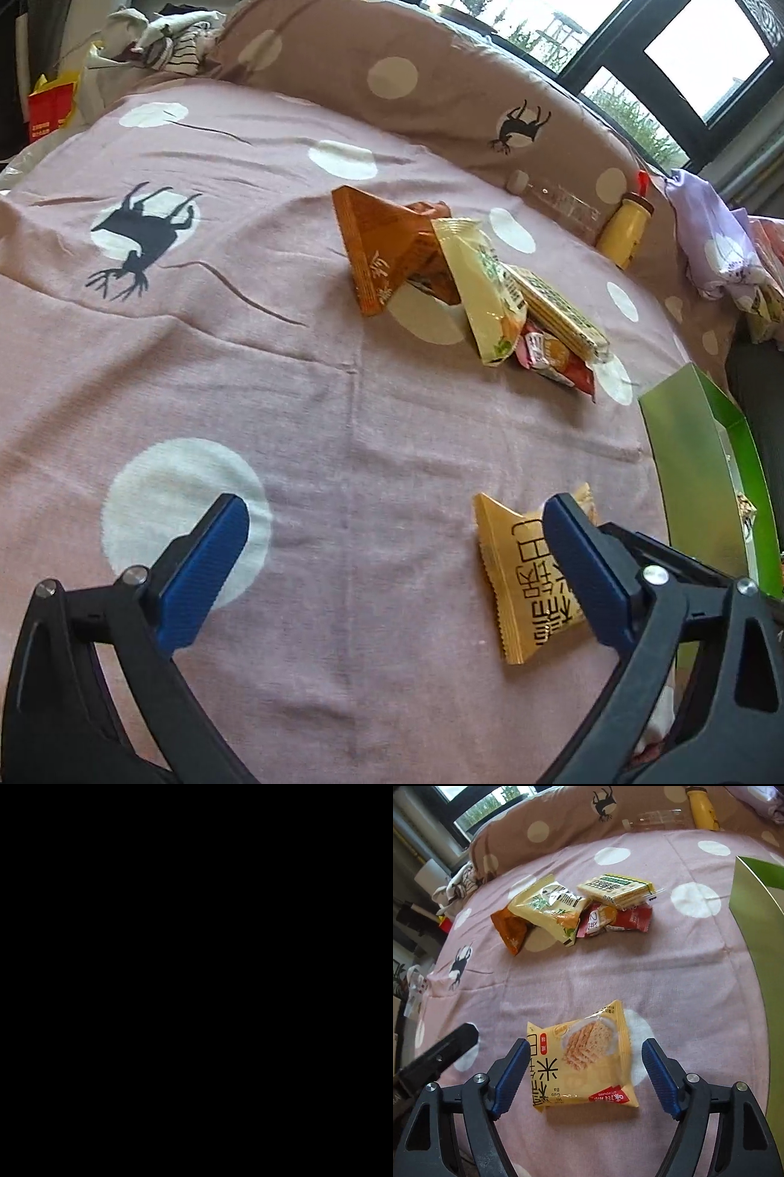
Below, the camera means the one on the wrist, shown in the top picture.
Is the yellow bottle seen at (629, 224) or is the biscuit pack seen at (556, 314) the farther one from the camera? yellow bottle
Q: distance between the pale yellow packet seen at (485, 290) and the orange packet seen at (381, 248) in metres? 0.066
I want to know how far the pale yellow packet seen at (485, 290) is from the camera. [metres] 0.214
How far into the scene is the brown pillow seen at (430, 79), counting from the camera in metres? 0.377
The orange packet seen at (381, 248) nearer to the lens than the red packet seen at (556, 363)? Write 1 for yes and 0 for no. 1
Relative to the camera, is the spot at pixel (472, 88) farther off than the spot at pixel (455, 244)? Write 1 for yes and 0 for no. 1
Who's farther from the camera here, the spot at pixel (137, 423) or the spot at pixel (566, 634)? spot at pixel (566, 634)
